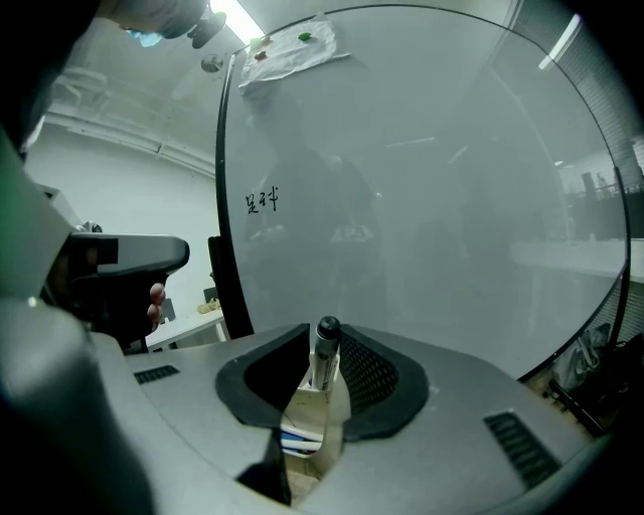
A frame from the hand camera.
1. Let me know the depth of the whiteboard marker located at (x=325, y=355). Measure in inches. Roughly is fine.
4
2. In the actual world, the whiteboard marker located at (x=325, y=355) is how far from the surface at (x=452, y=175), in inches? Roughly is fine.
8
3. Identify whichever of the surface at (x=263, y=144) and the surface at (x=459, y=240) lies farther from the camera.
surface at (x=263, y=144)
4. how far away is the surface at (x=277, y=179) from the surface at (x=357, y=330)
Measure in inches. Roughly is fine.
7
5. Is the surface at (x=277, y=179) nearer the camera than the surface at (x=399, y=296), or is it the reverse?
surface at (x=399, y=296)
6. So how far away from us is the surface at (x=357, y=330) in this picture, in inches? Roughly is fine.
4
